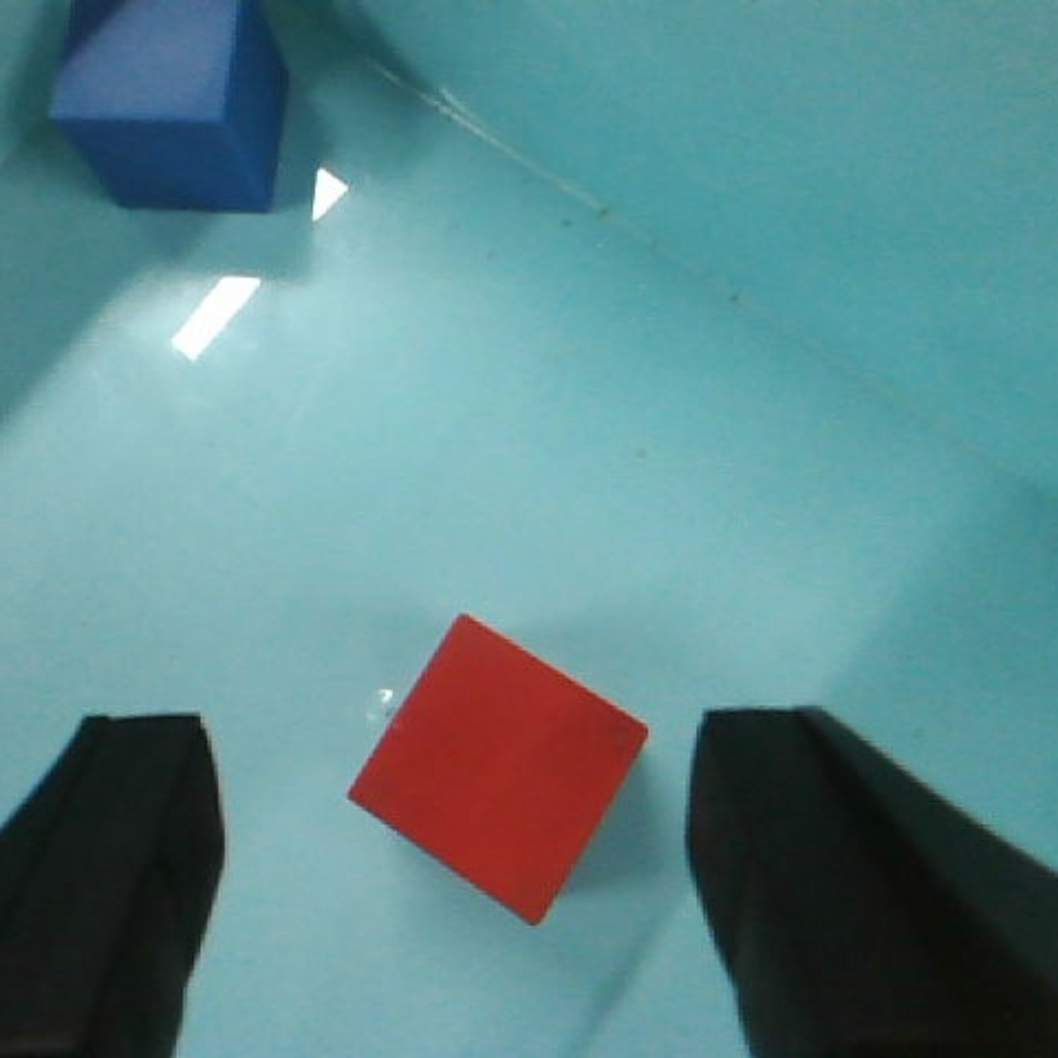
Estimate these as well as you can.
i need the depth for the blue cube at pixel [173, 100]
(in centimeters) 21.5 cm
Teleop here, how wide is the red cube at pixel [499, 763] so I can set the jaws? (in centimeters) 3.5 cm
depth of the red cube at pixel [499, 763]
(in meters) 0.170 m
